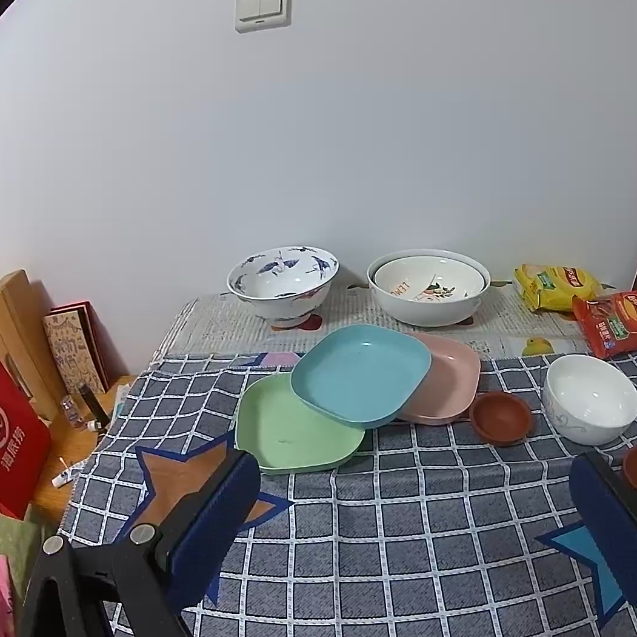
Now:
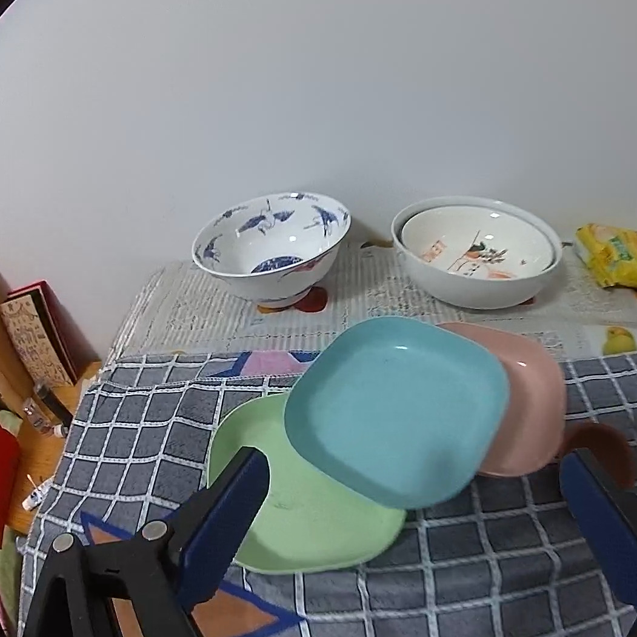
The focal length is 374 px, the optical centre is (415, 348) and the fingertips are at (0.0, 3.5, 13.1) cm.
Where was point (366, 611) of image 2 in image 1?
[334, 498]
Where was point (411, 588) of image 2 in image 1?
[364, 483]
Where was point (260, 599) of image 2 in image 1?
[264, 493]
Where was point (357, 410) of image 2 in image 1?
[336, 380]
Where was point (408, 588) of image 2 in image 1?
[363, 483]
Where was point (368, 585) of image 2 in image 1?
[337, 482]
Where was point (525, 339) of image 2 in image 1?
[456, 342]
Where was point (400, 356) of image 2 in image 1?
[365, 348]
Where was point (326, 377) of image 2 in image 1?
[317, 361]
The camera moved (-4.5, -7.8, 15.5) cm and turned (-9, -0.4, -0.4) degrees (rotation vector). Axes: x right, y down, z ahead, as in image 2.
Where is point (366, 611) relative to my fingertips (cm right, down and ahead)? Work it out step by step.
Same point in image 1: (334, 498)
Lens distortion: too large to triangulate
Depth by eye: about 19.2 cm
Right of the camera: about -3.1 cm
Down from the camera: about 16.7 cm
Offset = (right, down, depth) - fingertips = (-3.1, 16.7, 19.2) - (0.0, 3.5, 13.1) = (-3.1, 13.2, 6.1) cm
Is that point where the fingertips would close? no
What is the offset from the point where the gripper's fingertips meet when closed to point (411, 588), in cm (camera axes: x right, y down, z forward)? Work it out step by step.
Same point in image 1: (364, 483)
Lens distortion: too large to triangulate
Depth by eye: about 20.2 cm
Right of the camera: about -0.3 cm
Down from the camera: about 15.3 cm
Offset = (right, down, depth) - fingertips = (-0.3, 15.3, 20.2) - (0.0, 3.5, 13.1) = (-0.3, 11.8, 7.1) cm
Is that point where the fingertips would close? no
